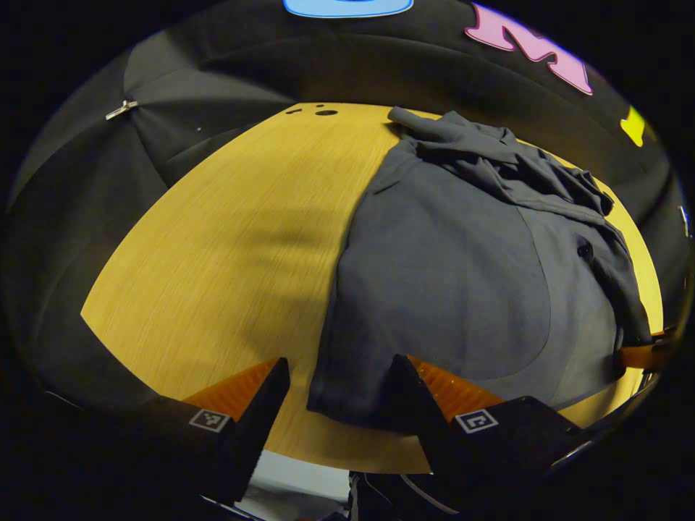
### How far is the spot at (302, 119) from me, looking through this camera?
About 43.0 cm

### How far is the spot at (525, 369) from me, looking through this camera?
About 11.6 cm

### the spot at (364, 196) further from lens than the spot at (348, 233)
Yep

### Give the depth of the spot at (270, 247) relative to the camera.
About 19.9 cm

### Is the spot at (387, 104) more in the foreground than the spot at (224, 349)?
Nope

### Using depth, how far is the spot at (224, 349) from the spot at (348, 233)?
About 14.8 cm

